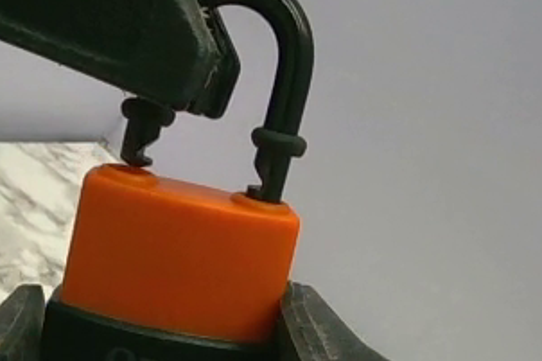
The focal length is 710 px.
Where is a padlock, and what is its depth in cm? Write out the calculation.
Position in the image: (162, 315)
Edge pixels: (91, 172), (287, 205)
Span in pixels = sqrt((287 - 91)^2 + (205 - 172)^2) = 199 px
Physical span: about 3.8 cm
Distance from the camera = focal length * physical span / span in pixels = 710 * 3.8 / 199 = 13.6 cm
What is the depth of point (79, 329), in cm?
12.9
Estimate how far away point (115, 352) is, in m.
0.13
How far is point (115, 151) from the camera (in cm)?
93.4
